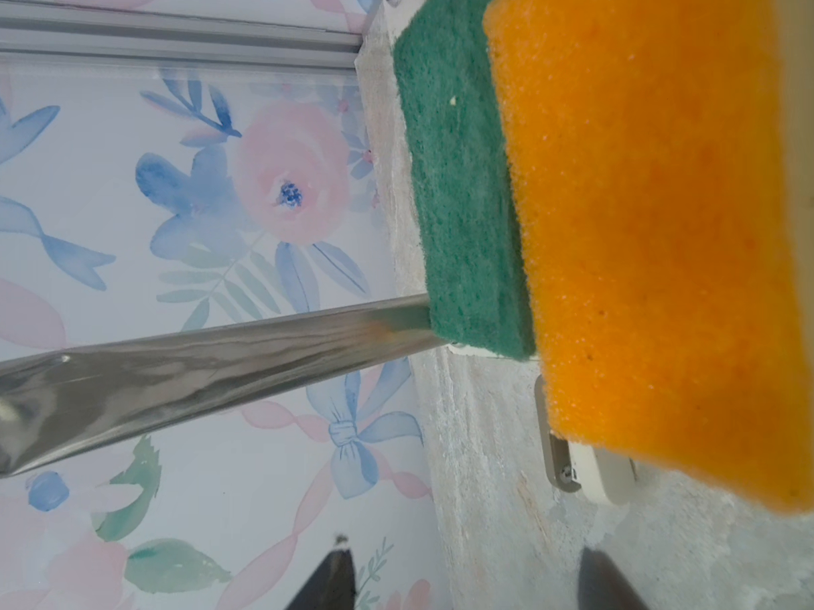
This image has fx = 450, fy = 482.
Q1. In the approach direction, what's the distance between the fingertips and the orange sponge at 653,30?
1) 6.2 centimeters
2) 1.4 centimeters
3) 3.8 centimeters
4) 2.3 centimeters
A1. 3

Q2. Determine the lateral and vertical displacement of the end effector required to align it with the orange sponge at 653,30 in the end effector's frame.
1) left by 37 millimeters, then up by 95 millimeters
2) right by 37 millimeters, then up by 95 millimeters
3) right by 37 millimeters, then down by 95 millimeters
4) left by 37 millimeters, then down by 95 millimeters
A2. 2

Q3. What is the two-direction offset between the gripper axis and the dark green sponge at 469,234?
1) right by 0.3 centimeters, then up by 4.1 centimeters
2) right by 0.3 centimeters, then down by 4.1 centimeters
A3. 1

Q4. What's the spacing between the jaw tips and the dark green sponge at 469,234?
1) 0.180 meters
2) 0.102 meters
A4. 2

